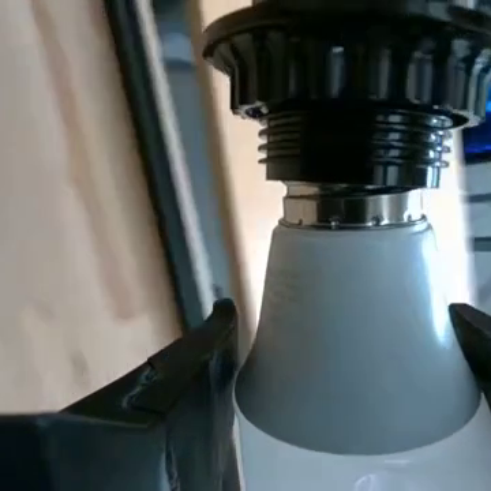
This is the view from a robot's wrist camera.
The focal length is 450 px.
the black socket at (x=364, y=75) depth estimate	3 inches
